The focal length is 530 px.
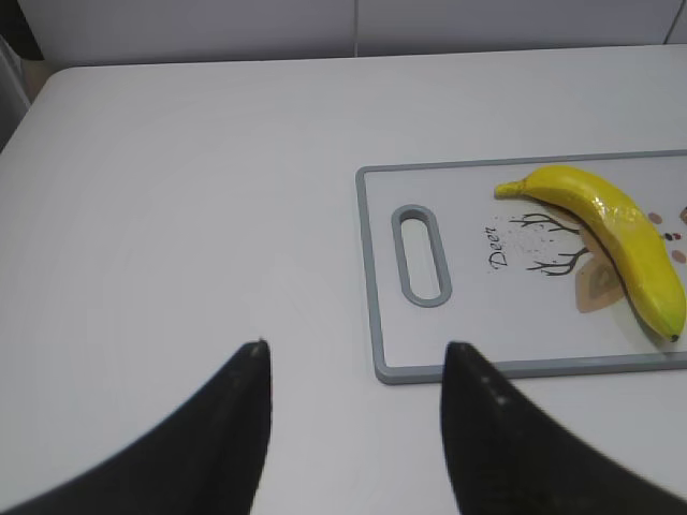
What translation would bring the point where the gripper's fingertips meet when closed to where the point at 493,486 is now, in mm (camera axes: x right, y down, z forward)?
(25, 13, -21)

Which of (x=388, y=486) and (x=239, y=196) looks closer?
(x=388, y=486)

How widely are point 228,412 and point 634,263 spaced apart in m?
0.390

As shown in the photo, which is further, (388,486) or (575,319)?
(575,319)

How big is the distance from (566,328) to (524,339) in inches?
1.32

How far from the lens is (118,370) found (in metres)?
0.395

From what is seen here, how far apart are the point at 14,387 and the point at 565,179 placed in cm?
47.0

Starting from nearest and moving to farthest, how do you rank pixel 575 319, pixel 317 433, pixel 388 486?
pixel 388 486, pixel 317 433, pixel 575 319

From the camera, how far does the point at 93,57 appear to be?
693mm

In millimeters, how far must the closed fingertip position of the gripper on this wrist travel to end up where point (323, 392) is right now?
267

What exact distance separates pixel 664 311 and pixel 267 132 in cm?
41.2

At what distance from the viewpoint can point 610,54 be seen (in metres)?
0.653

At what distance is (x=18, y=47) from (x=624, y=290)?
2.451 feet

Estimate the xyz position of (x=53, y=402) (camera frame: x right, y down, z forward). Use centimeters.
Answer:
(-21.0, 11.5, 38.1)

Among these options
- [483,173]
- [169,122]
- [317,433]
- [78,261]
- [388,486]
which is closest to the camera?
[388,486]

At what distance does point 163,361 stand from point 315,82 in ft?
1.284

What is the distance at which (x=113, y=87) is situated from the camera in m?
0.662

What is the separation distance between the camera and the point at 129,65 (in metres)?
0.694

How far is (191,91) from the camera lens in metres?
0.647

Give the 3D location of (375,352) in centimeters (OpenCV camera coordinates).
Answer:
(2.1, 8.2, 39.1)

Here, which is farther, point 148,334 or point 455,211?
point 455,211

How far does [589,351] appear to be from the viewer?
384 mm

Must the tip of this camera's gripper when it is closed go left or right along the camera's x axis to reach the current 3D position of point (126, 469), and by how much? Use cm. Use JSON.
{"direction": "left", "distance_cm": 3.2}

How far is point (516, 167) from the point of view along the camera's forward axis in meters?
0.519

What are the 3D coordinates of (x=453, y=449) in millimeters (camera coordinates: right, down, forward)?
(23, 45, 114)

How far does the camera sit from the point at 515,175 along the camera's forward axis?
0.512 m

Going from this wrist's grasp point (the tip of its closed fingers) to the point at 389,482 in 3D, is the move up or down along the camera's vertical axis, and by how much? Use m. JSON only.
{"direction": "down", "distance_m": 0.119}
